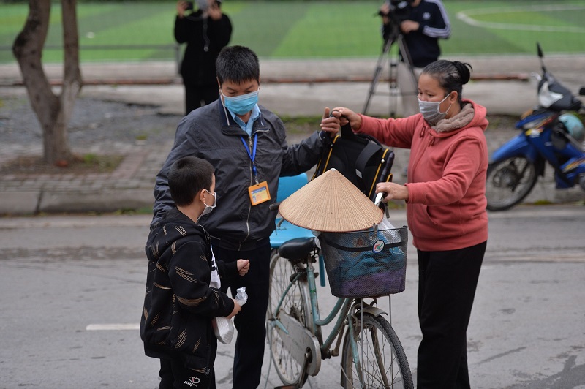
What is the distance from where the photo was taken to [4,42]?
41437 millimetres

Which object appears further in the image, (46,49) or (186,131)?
(46,49)

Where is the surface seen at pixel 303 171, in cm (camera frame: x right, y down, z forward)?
(6, -12, 793)

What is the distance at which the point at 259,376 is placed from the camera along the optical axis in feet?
26.0

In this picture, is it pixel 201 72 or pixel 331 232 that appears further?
pixel 201 72

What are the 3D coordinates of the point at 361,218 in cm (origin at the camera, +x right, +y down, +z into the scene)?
(30, 10, 637)

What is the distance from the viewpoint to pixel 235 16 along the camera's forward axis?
61.8 m

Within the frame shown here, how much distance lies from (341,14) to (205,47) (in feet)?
152

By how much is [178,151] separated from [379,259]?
4.28 ft

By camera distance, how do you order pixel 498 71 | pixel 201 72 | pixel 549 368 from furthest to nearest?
1. pixel 498 71
2. pixel 201 72
3. pixel 549 368

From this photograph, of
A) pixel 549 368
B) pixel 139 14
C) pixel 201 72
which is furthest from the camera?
pixel 139 14

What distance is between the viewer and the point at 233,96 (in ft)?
23.4

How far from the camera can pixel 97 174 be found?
1750cm

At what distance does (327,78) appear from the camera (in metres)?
29.3

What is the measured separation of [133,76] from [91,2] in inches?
1601

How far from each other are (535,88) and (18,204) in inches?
504

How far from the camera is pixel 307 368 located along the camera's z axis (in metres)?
7.87

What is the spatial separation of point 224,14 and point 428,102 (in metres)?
11.0

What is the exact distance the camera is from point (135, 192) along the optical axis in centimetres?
1606

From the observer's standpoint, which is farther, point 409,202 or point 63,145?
point 63,145

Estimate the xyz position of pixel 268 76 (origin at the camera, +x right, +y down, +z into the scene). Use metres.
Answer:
(-0.50, -2.49, 31.19)

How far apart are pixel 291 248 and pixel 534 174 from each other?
8132mm

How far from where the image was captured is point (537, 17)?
59.2 m
